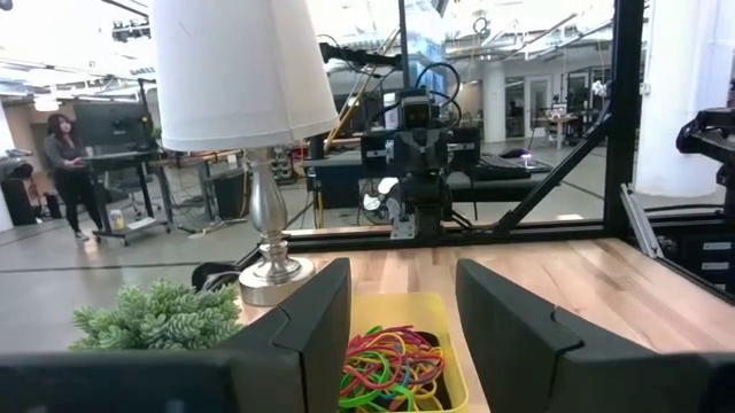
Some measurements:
**Question:** Camera distance of point 480,326?
**Answer:** about 0.09m

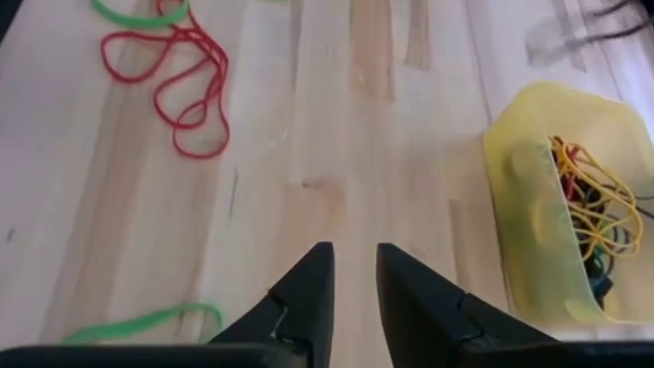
**Question:** Camera distance of point 197,113?
**Answer:** about 0.27m

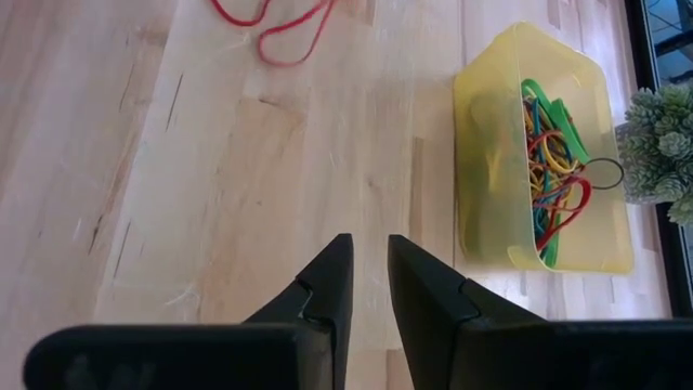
**Question:** Camera distance of point 52,140?
**Answer:** about 0.16m

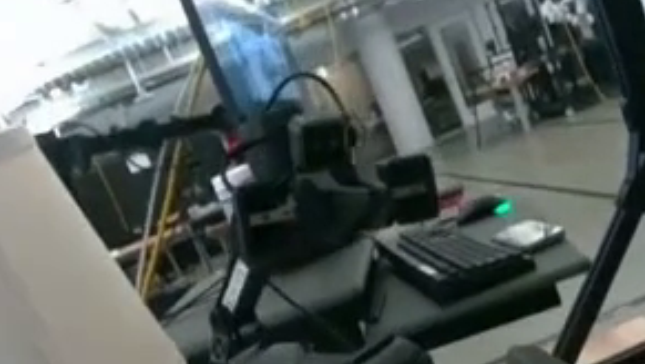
**Question:** Camera distance of point 105,27?
**Answer:** about 4.58m

